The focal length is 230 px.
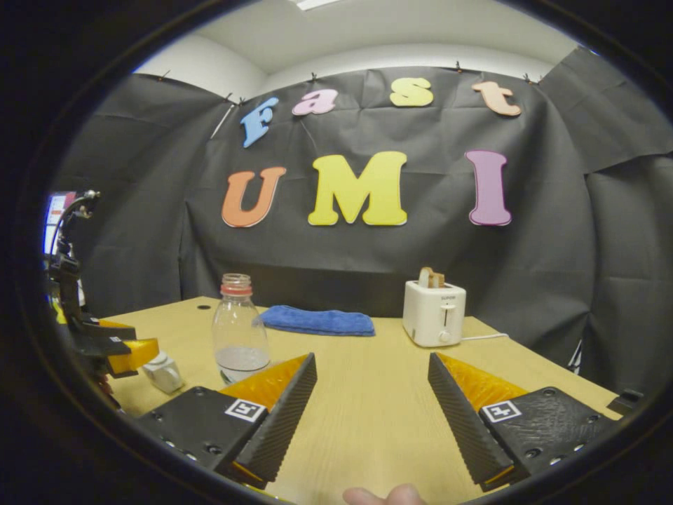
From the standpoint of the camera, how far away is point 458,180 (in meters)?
0.683

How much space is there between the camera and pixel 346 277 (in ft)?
2.572

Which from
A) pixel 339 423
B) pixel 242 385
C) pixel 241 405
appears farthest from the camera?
pixel 339 423

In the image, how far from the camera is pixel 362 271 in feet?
2.525

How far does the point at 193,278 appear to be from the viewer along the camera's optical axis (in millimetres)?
940

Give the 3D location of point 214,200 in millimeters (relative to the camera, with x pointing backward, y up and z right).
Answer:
(-966, 291, -584)

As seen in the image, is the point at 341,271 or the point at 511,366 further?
the point at 341,271

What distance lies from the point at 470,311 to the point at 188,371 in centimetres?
81.0

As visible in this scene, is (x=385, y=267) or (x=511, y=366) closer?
(x=511, y=366)

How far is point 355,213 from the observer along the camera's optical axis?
79.8cm

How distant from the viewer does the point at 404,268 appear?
73.1 centimetres

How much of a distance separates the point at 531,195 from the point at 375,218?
591 millimetres

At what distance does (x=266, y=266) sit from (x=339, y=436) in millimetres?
760

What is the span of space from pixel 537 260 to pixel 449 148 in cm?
55.9

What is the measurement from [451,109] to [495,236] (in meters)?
0.630

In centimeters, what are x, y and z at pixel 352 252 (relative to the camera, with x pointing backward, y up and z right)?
(-78.6, 0.0, 5.4)

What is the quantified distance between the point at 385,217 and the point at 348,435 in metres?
0.709

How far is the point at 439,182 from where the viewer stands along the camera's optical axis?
0.711 meters

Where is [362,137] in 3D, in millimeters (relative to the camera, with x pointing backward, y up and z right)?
(-803, 514, 85)

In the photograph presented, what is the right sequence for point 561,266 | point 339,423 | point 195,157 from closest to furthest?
point 339,423
point 561,266
point 195,157

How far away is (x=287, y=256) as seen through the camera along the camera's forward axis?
848 millimetres

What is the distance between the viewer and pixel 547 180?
550 mm
